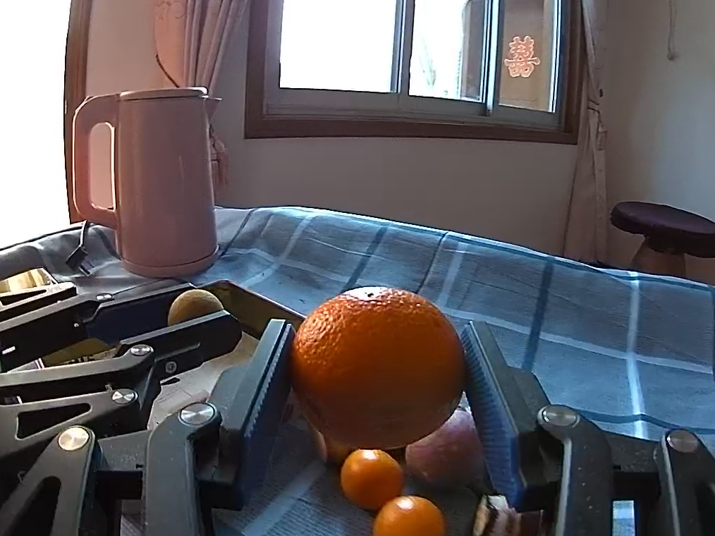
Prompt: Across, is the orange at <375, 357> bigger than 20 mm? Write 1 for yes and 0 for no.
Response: 1

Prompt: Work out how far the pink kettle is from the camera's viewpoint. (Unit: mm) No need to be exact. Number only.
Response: 482

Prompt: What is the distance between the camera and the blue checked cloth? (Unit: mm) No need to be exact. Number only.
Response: 336

